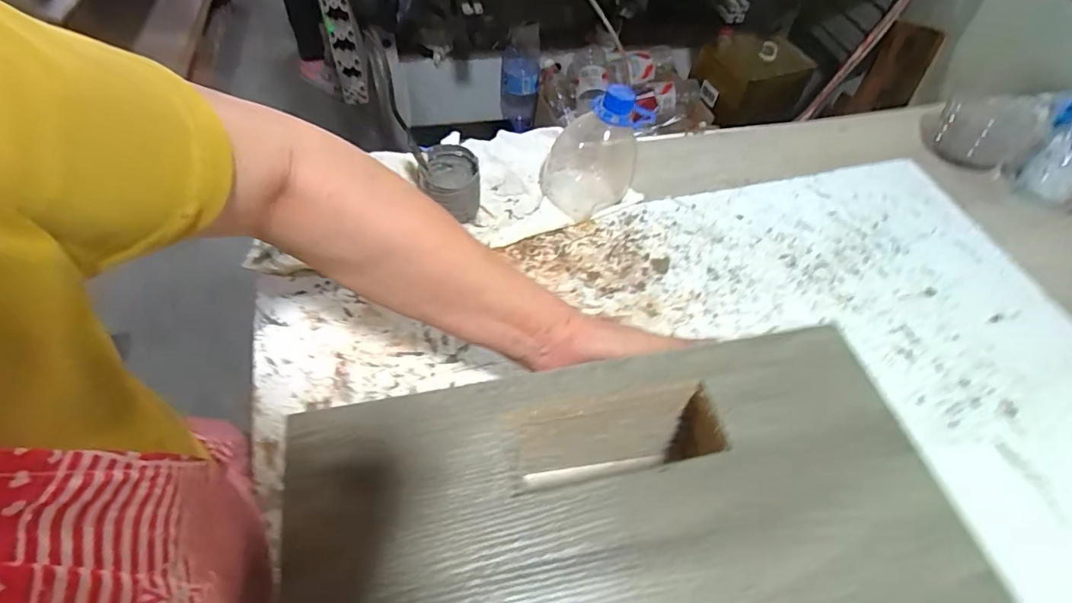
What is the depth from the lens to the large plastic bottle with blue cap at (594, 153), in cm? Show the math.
Edges: (635, 95), (541, 189)
Physical span across the line of sight ≈ 14.7 cm
Span in pixels = √((635 - 541)² + (189 - 95)²) = 133 px
Focal length ≈ 510 px
Distance from the camera = focal length × physical span / span in pixels = 510 × 14.7 / 133 = 56.4 cm
